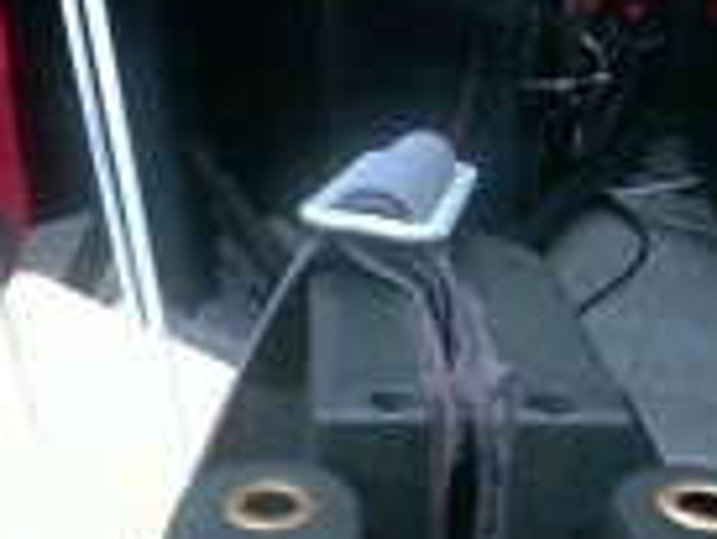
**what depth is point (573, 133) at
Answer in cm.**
193.0 cm

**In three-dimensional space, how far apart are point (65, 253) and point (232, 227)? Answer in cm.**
31.4 cm

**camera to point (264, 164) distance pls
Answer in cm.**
184.8 cm

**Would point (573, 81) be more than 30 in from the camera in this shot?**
Yes

